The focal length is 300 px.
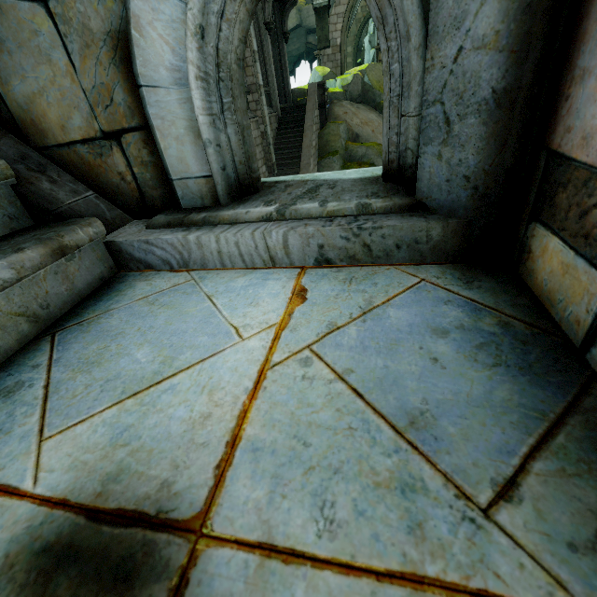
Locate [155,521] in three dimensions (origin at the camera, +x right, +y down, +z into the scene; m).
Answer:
(-0.24, 0.37, 0.50)

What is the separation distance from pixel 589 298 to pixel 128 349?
1.17 meters

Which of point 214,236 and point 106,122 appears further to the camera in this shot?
point 106,122

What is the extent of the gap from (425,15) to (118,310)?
1.41 metres

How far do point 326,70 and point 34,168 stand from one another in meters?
26.1

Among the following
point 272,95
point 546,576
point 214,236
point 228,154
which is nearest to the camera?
point 546,576

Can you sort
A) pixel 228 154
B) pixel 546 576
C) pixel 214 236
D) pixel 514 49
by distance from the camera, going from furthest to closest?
pixel 228 154 → pixel 214 236 → pixel 514 49 → pixel 546 576

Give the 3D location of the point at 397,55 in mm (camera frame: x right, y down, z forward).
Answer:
(353, -864, 1062)

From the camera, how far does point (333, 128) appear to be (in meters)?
17.3

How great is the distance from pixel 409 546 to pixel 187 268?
1204 millimetres

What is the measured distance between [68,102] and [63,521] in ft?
5.37

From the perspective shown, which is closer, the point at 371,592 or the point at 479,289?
the point at 371,592

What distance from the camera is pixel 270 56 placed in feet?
53.4

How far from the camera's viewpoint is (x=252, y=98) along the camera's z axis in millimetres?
14383

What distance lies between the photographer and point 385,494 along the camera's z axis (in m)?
0.48

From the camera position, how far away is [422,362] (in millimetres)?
701

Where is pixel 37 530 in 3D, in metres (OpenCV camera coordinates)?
(-0.45, 0.40, 0.51)

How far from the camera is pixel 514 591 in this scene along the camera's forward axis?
14.8 inches

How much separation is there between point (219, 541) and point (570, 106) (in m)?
1.15

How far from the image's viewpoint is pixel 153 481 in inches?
21.8

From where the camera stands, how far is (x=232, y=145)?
1.35m

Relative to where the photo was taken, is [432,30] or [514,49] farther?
[432,30]

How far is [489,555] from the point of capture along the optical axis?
41 centimetres
